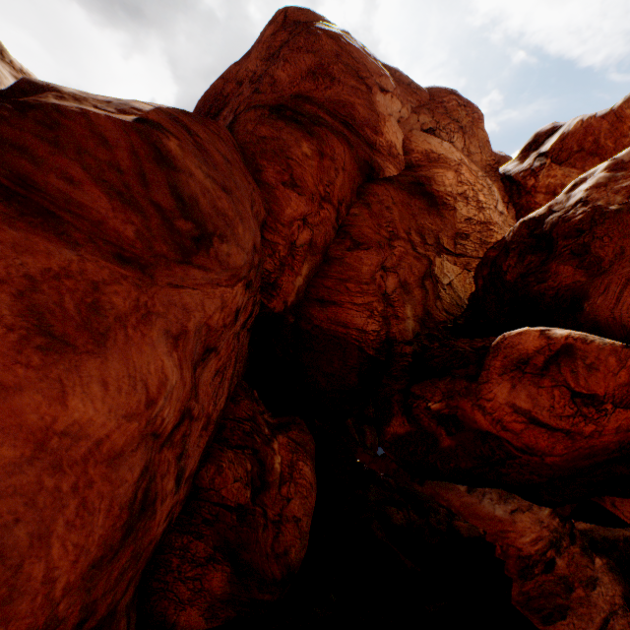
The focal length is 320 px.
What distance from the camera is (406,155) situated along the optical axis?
61.1 ft

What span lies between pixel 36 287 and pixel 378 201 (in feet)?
48.4

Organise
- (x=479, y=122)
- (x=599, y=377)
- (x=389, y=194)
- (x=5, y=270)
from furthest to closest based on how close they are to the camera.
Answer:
1. (x=479, y=122)
2. (x=389, y=194)
3. (x=599, y=377)
4. (x=5, y=270)

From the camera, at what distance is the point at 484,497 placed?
41.9ft

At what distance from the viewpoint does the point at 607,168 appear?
10258 mm

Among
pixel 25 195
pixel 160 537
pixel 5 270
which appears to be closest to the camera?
pixel 5 270

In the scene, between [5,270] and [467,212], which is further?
[467,212]

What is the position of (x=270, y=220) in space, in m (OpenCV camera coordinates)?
(-2.09, -4.43, 14.69)

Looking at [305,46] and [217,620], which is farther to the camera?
[305,46]

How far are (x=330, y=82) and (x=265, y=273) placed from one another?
1156 cm

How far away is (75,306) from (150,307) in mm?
1717

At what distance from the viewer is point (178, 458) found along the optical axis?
962cm

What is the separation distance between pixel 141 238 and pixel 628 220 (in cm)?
1354

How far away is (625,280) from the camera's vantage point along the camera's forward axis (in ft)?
27.3

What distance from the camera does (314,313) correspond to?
16828mm

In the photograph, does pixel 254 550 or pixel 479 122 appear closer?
pixel 254 550

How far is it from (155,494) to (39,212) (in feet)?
24.3

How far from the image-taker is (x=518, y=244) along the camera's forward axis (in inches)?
487

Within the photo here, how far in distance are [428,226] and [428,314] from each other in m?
4.71

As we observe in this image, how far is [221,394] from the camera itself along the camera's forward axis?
12.1 metres

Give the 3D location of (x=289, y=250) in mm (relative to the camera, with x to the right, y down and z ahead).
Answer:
(-1221, -3136, 15320)

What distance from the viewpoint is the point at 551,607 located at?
10469 mm

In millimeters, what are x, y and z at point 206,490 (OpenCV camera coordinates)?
(-3979, 6428, 11523)
